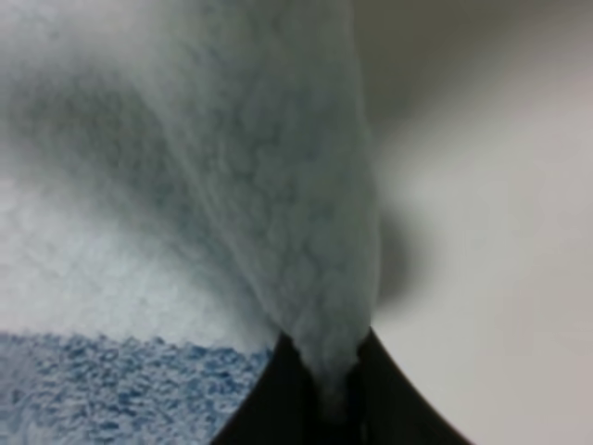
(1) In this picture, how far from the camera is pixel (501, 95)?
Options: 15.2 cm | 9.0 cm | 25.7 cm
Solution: 15.2 cm
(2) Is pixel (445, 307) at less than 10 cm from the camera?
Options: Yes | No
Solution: No
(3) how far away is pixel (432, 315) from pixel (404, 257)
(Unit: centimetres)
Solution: 2.3 cm
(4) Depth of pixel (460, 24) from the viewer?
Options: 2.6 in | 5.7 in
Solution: 5.7 in
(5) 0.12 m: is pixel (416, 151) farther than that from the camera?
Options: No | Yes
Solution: Yes
